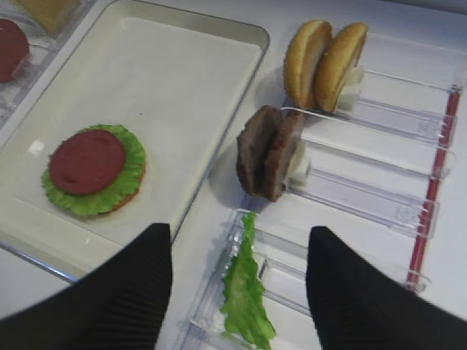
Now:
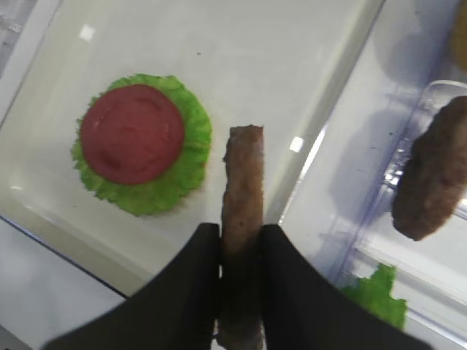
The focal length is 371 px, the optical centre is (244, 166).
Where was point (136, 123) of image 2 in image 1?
[91, 153]
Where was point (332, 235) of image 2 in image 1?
[231, 223]
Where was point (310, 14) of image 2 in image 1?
[214, 87]
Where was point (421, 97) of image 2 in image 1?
hidden
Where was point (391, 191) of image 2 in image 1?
hidden
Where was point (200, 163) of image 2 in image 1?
[135, 177]
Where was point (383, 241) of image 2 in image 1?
[266, 223]
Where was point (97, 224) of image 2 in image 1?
[54, 234]
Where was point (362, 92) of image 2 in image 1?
hidden
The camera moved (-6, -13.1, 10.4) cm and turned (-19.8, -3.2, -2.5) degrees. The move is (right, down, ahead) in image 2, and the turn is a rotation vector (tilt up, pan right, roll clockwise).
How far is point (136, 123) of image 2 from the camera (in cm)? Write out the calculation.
In image 1: (91, 153)
Lens distortion: small
With the camera's turn undone = (91, 153) rotated by (19.8, 3.2, 2.5) degrees = (108, 13)
Parallax in y = 13 − 123 = -110 px
Pixels from centre = 13 − 166 = -153 px
Depth = (focal length × move down − pixels from centre × move ahead) / parallax = (371 × (-13.1) − (-153) × 10.4) / (-110) = (-4860.1 − (-1591.2)) / (-110) = -3268.9 / (-110) = 29.7 cm
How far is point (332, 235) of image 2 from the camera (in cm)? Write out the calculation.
In image 1: (231, 223)
Lens distortion: small
With the camera's turn undone = (231, 223) rotated by (19.8, 3.2, 2.5) degrees = (252, 93)
Parallax in y = 93 − 235 = -142 px
Pixels from centre = 93 − 166 = -73 px
Depth = (focal length × move down − pixels from centre × move ahead) / parallax = (371 × (-13.1) − (-73) × 10.4) / (-142) = (-4860.1 − (-759.2)) / (-142) = -4100.9 / (-142) = 28.9 cm
